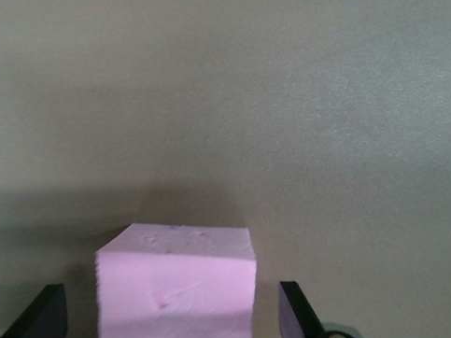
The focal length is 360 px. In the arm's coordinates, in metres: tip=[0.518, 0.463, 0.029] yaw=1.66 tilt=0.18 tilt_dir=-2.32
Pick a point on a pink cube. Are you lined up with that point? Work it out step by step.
Pink cube: pixel (176, 284)
Going straight down, the gripper lands at: (172, 288)
Error right in the picture: about 0.007 m
Error up in the picture: about 0.011 m
Picture right, in the arm's axes = (cos(yaw), sin(yaw)) = (cos(1.66), sin(1.66)) = (-0.089, 0.996)
Picture up, in the arm's axes = (-sin(yaw), cos(yaw)) = (-0.996, -0.089)
Move = error right * picture right + error up * picture up = 0.007 * (-0.089, 0.996) + 0.011 * (-0.996, -0.089) = (-0.012, 0.006) m
Target = tip + move = (0.518, 0.463) + (-0.012, 0.006) = (0.506, 0.469) m
Distance to move = sqrt((-0.012)^2 + 0.006^2) = 0.013 m
Lined up (within 0.02 m)? 0.013 < 0.02, so yes
